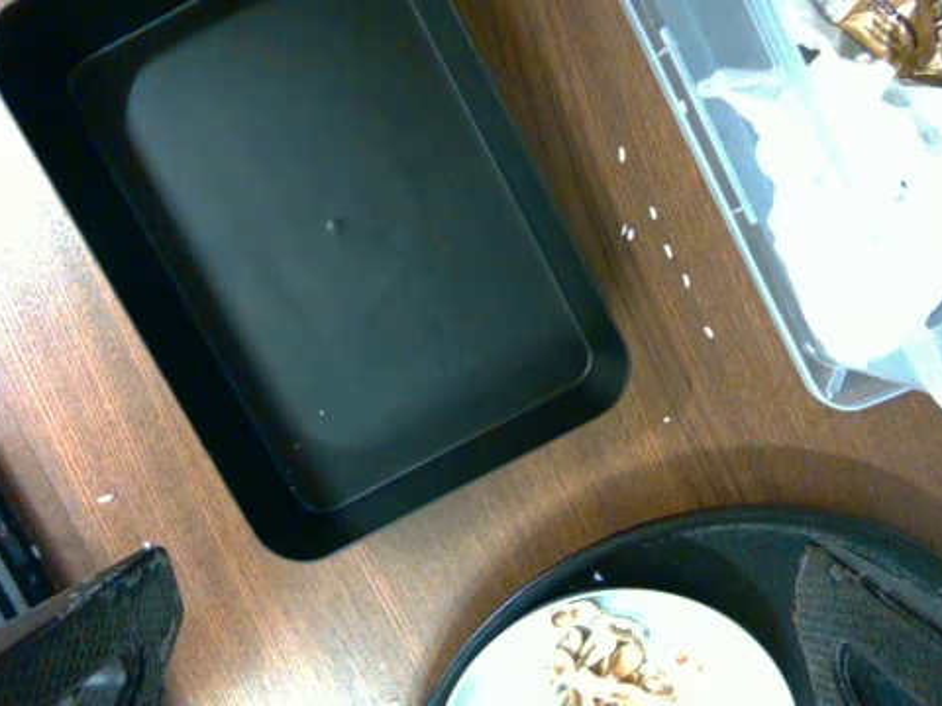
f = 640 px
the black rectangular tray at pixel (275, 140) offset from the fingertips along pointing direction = 25.2 cm
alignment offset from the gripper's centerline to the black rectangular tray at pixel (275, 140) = left: 10.5 cm / up: 3.1 cm
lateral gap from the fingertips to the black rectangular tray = left: 10.5 cm
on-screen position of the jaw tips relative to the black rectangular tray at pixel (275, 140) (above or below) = below
